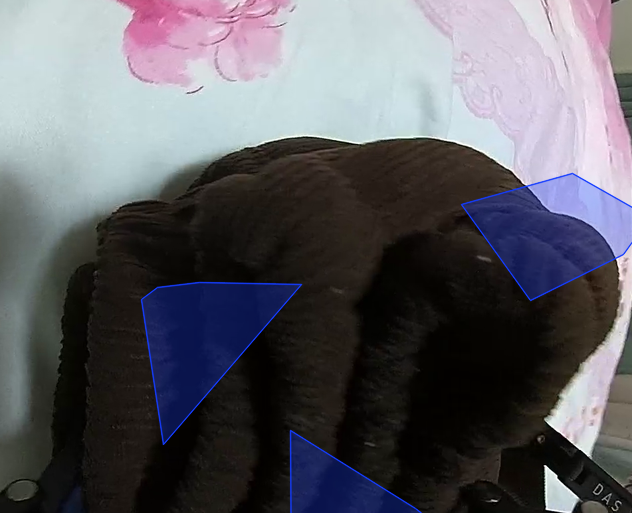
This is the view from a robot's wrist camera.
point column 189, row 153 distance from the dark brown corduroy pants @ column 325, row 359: 7.4 centimeters.
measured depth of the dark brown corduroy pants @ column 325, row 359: 6.3 centimeters.
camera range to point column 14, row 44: 7.7 centimeters.
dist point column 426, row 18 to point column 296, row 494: 22.4 centimeters.
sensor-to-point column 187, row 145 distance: 10.9 centimeters.
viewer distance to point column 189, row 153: 10.9 centimeters.
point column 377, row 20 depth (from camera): 16.2 centimeters.
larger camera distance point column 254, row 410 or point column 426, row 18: Point column 426, row 18.
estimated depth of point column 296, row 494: 6.8 centimeters.
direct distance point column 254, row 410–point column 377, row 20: 16.9 centimeters.
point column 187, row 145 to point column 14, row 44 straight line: 5.9 centimeters.
